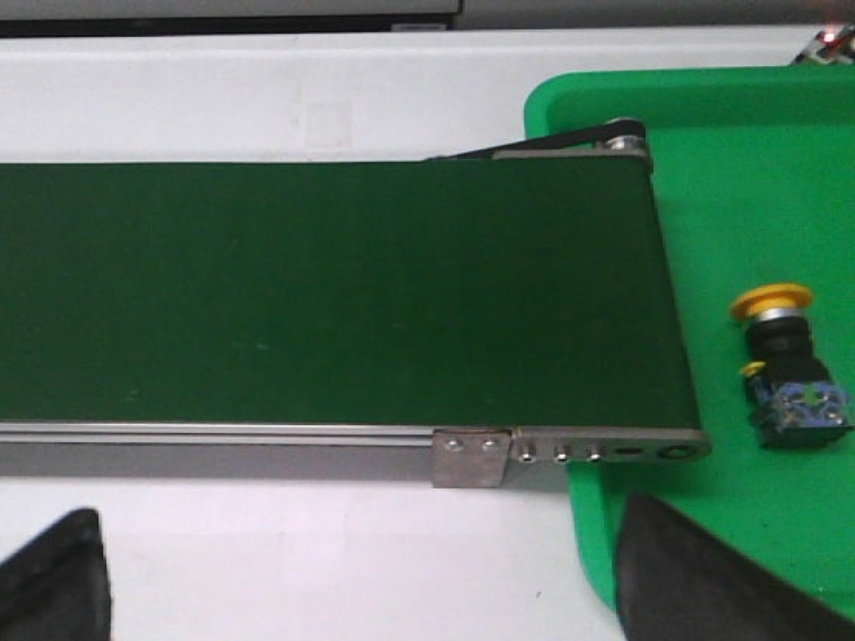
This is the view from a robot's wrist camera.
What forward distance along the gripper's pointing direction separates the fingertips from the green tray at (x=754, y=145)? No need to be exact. 38 centimeters
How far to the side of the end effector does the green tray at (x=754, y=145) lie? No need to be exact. 23 centimeters right
